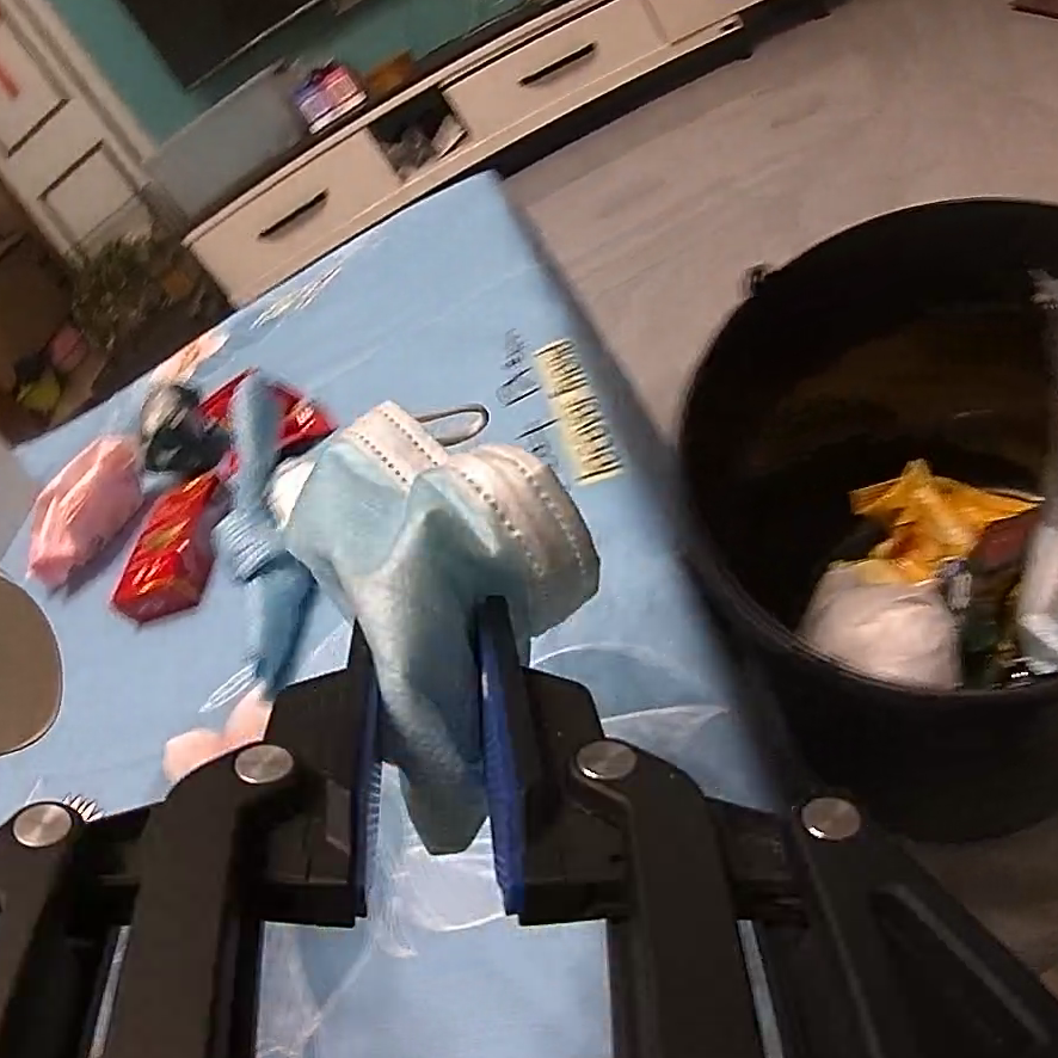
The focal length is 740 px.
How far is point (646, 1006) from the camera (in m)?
0.043
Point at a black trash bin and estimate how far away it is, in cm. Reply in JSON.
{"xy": [896, 342], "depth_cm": 27.8}
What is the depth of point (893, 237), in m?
0.256
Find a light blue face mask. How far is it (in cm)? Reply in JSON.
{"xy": [411, 535], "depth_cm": 11.3}
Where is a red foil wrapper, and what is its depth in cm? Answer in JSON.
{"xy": [165, 578], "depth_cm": 35.9}
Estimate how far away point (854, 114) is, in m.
1.226
